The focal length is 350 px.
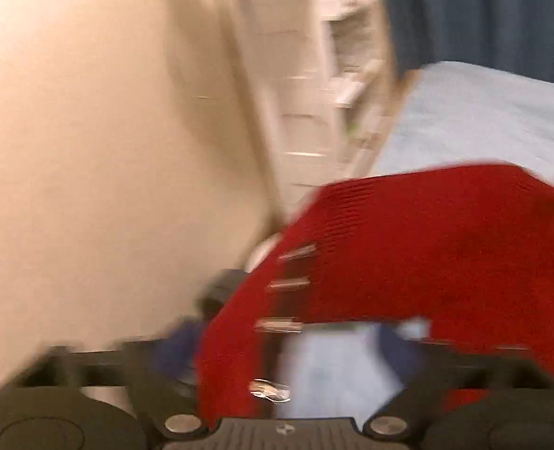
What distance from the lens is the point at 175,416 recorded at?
6.1 centimetres

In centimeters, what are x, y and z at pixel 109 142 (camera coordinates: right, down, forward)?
(-31.9, -15.8, 60.0)

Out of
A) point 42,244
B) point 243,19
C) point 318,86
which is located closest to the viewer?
point 42,244

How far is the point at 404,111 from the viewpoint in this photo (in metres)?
0.776

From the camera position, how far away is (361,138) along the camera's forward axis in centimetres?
108.4

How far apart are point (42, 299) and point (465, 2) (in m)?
1.372

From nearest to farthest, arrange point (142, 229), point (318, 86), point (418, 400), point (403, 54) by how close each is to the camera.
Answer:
1. point (418, 400)
2. point (142, 229)
3. point (318, 86)
4. point (403, 54)

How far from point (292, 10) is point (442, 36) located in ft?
1.965

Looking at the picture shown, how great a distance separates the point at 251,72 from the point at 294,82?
0.188m

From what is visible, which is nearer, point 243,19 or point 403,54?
point 243,19

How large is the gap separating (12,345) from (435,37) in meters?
1.415

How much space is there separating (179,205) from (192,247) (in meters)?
0.119

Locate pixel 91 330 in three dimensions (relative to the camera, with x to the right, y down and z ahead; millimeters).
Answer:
(-380, 211, 618)

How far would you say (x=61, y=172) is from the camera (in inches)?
20.53

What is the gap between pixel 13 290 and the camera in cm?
46.3

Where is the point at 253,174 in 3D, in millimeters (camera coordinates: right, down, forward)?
(-71, -151, 1051)

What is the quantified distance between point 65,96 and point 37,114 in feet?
0.202

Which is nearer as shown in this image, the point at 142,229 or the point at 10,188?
the point at 10,188

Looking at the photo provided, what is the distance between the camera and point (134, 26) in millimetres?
574

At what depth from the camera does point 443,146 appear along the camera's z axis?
2.060 feet

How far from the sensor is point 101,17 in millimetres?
503

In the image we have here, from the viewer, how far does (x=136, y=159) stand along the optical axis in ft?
2.196

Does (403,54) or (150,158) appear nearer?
(150,158)
